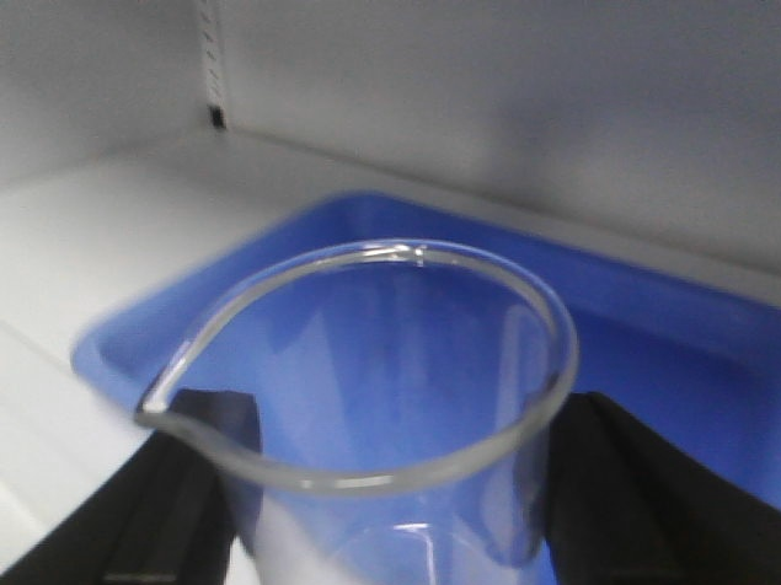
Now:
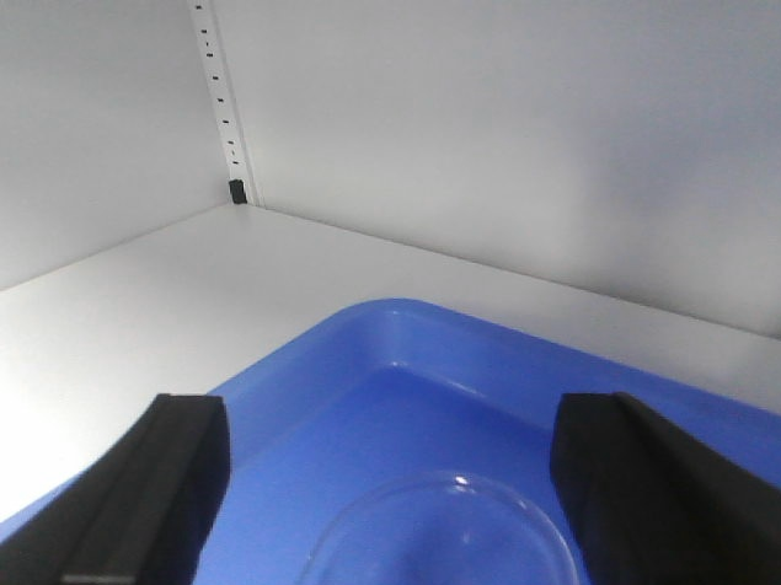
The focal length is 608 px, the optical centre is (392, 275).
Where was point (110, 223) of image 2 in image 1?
[116, 132]
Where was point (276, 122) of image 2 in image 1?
[257, 60]
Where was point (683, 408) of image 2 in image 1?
[536, 253]
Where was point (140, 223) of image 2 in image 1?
[140, 135]
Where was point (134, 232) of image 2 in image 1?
[134, 143]
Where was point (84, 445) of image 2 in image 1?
[143, 279]
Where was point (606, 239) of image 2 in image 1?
[505, 164]
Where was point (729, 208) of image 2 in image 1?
[580, 145]
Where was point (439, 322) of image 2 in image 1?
[393, 208]
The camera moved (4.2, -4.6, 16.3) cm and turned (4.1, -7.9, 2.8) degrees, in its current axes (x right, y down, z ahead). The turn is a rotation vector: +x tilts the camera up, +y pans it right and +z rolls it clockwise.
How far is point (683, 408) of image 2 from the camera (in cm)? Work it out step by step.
Match in image 1: (536, 253)
Lens distortion: small
With the camera's turn undone = (536, 253) rotated by (-4.1, 7.9, -2.8) degrees = (628, 287)
Disparity in y = 287 - 408 = -121 px
Pixels from centre = 287 - 275 = 12 px
Depth = (focal length × move down - pixels from centre × move ahead) / disparity = (608 × (-4.6) - 12 × 16.3) / (-121) = (-2796.8 - 195.6) / (-121) = -2992.4 / (-121) = 24.7 cm
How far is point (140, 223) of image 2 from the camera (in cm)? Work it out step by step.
Match in image 1: (140, 135)
Lens distortion: small
With the camera's turn undone = (140, 135) rotated by (-4.1, 7.9, -2.8) degrees = (231, 195)
Disparity in x = 231 - 140 = 91 px
Pixels from centre = 231 - 392 = -161 px
Depth = (focal length × move right - pixels from centre × move ahead) / disparity = (608 × 4.2 - (-161) × 16.3) / 91 = (2553.6 - (-2624.3)) / 91 = 5177.9 / 91 = 56.9 cm
